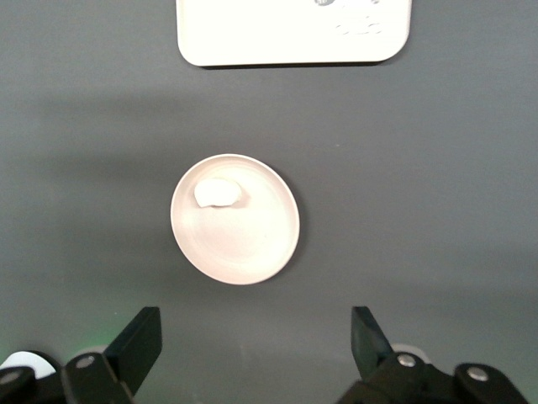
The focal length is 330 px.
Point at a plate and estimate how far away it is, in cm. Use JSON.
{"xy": [239, 243], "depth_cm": 50.1}
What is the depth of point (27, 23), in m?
0.50
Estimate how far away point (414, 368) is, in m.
0.10
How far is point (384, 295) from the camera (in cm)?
48.1
